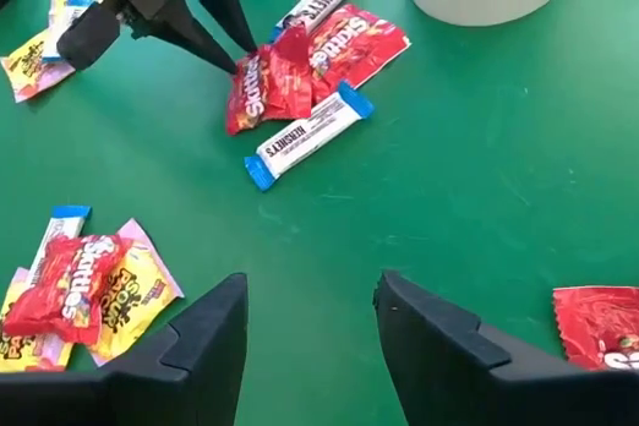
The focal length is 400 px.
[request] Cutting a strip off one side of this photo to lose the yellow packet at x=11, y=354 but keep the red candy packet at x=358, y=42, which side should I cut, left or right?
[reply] left
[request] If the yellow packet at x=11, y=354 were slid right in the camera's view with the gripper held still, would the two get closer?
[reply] yes
